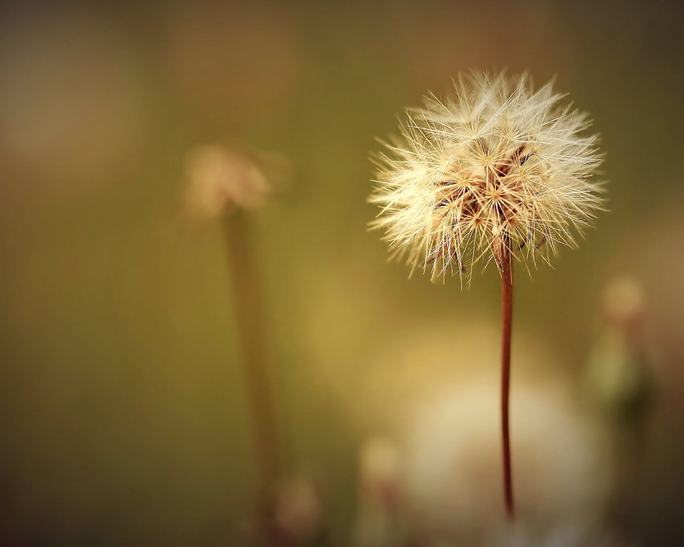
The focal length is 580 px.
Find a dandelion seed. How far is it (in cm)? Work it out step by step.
Position in the image: (490, 188)
Edge pixels: (496, 76), (507, 513)
Apparent size = √((507 - 496)² + (513 - 76)²) = 437 px
Physical size ≈ 5.8 cm
Depth = focal length × physical size / apparent size = 580 × 5.8 / 437 = 7.7 cm
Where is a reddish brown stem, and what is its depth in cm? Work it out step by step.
Position in the image: (254, 364)
Edge pixels: (237, 211), (273, 542)
Apparent size = √((273 - 237)² + (542 - 211)²) = 333 px
Physical size ≈ 6.1 cm
Depth = focal length × physical size / apparent size = 580 × 6.1 / 333 = 10.6 cm
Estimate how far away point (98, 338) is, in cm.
10.7
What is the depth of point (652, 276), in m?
0.099
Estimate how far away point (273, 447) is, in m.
0.110
